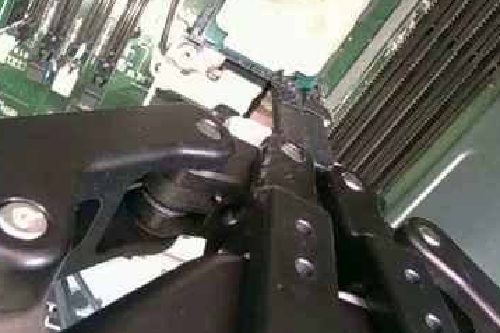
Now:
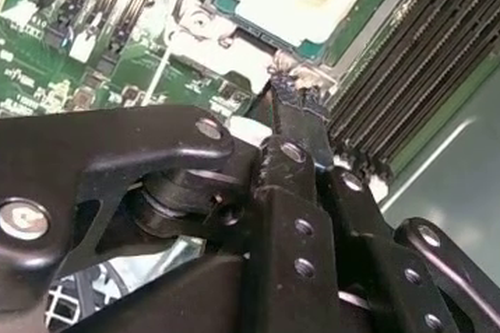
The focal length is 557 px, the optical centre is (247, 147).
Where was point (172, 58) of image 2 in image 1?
[159, 90]
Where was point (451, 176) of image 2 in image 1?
[448, 211]
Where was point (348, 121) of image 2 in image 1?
[343, 151]
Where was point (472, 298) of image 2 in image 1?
on the gripper
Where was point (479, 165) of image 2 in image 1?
[477, 202]
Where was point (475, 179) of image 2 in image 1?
[473, 216]
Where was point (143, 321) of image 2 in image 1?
on the gripper
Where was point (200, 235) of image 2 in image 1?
on the gripper
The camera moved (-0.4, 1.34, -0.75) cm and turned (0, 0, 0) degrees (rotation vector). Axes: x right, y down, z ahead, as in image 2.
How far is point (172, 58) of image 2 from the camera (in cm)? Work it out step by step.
Same point in image 1: (159, 90)
Lens distortion: small
Without the rotation = (159, 90) rotated by (0, 0, 0) degrees = (159, 90)
Disparity in y = 90 - 58 = 32 px
Pixels from centre = 90 - 147 = -57 px
Depth = (focal length × move down - pixels from centre × move ahead) / disparity = (557 × 1.34 - (-57) × (-0.75)) / 32 = (746.38 - 42.75) / 32 = 703.63 / 32 = 22.0 cm
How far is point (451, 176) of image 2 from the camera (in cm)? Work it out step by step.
Same point in image 1: (448, 211)
Lens distortion: small
Without the rotation = (448, 211) rotated by (0, 0, 0) degrees = (448, 211)
Disparity in y = 211 - 176 = 35 px
Pixels from centre = 211 - 147 = 64 px
Depth = (focal length × move down - pixels from centre × move ahead) / disparity = (557 × 1.34 - 64 × (-0.75)) / 35 = (746.38 - (-48)) / 35 = 794.38 / 35 = 22.7 cm
